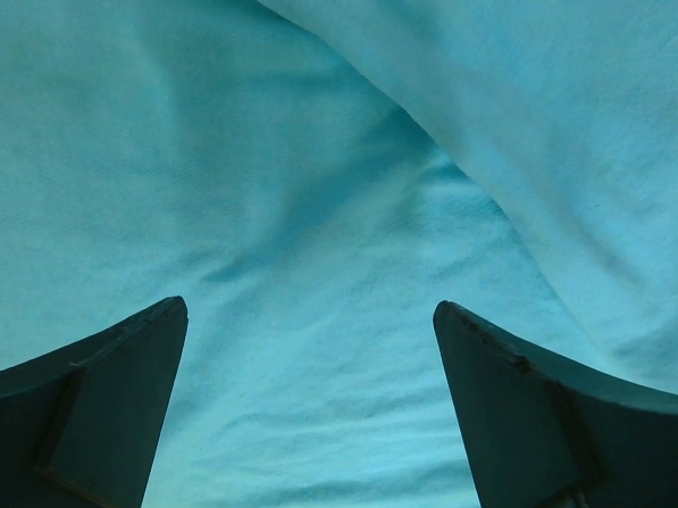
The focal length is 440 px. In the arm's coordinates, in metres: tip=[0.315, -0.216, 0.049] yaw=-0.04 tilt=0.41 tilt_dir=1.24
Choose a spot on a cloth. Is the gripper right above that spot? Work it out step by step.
Cloth: at (320, 158)
Going straight down, the gripper lands at: (301, 259)
Offset right in the image ≈ 0.007 m
Offset up in the image ≈ 0.042 m
Image right, in the arm's axes = (cos(yaw), sin(yaw)) = (cos(-0.04), sin(-0.04)) = (0.999, -0.040)
Image up, in the arm's axes = (-sin(yaw), cos(yaw)) = (0.040, 0.999)
Move = offset right × image right + offset up × image up = 0.007 × (0.999, -0.040) + 0.042 × (0.040, 0.999) = (0.009, 0.042) m
Target = tip + move = (0.315, -0.216) + (0.009, 0.042) = (0.324, -0.174) m
Distance to move = √(0.009² + 0.042²) = 0.043 m
Lined up (within 0.02 m)? 0.043 ≥ 0.02, so no
